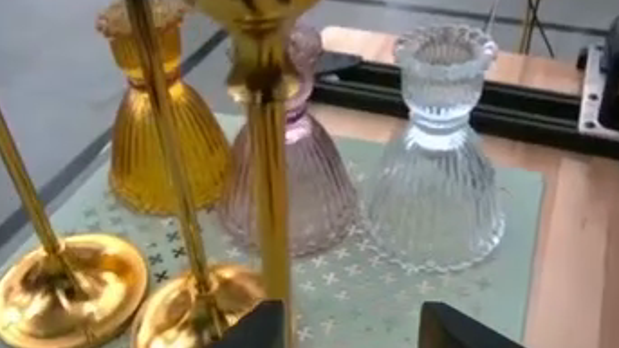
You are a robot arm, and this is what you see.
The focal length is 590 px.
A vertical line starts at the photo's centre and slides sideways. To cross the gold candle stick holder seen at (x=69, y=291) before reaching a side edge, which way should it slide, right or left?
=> Left
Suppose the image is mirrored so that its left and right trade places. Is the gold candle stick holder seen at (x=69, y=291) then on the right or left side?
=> Right
